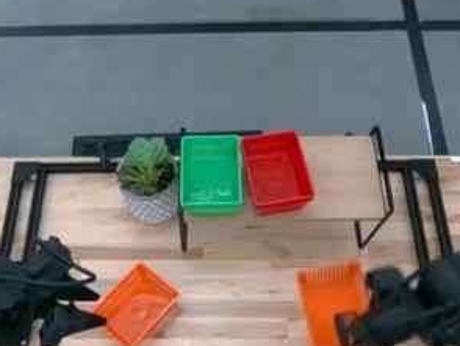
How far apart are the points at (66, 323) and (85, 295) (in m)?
0.136
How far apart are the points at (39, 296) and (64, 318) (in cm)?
6.6
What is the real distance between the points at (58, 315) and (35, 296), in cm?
6.0
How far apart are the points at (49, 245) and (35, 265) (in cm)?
3.3
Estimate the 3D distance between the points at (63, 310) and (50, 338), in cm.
3.9
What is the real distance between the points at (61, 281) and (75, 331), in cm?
8.7
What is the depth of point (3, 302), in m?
0.663
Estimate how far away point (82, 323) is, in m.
0.709
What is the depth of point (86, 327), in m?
0.719
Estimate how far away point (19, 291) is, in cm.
66.5
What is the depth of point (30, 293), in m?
0.673
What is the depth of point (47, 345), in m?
0.642
